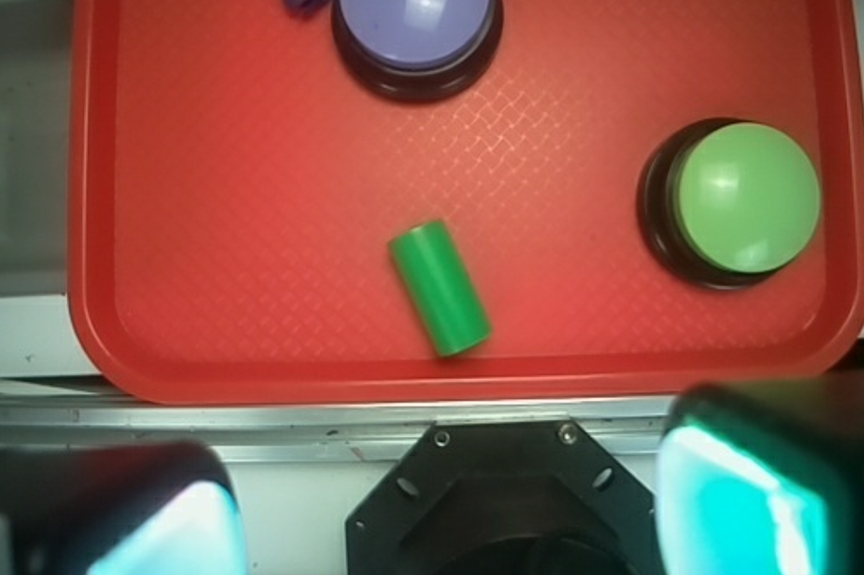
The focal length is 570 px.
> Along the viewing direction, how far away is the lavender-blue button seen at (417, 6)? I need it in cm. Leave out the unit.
25.6
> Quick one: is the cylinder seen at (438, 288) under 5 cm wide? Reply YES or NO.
YES
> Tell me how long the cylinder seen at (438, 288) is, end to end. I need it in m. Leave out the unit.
0.063
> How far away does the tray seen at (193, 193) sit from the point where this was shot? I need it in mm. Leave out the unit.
289
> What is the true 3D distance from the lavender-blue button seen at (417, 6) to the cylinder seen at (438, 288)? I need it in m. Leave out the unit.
0.130
